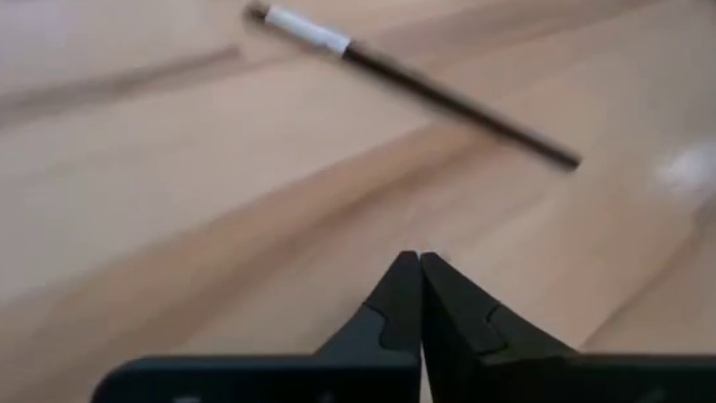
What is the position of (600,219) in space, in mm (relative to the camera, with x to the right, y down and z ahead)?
(100, 7, 166)

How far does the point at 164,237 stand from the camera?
0.115 m

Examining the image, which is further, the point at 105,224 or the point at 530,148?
the point at 530,148

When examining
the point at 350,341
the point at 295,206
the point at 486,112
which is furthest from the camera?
the point at 486,112

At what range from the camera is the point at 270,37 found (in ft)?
0.512

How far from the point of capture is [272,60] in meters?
0.152

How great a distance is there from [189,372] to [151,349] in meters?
0.080

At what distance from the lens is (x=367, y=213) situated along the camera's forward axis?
136mm

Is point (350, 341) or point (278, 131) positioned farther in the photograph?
point (278, 131)

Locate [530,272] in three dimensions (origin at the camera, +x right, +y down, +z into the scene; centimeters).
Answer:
(6.1, 2.5, 14.5)

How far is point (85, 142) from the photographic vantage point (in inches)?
4.72

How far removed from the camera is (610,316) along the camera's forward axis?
147 millimetres

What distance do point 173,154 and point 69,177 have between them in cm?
2.6

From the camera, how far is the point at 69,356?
3.86 inches

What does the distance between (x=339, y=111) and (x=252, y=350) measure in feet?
0.276

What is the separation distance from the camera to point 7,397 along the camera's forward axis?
92 mm

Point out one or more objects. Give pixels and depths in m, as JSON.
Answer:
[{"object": "white-ferruled brush", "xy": [409, 81], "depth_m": 0.167}]

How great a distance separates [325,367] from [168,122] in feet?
0.379
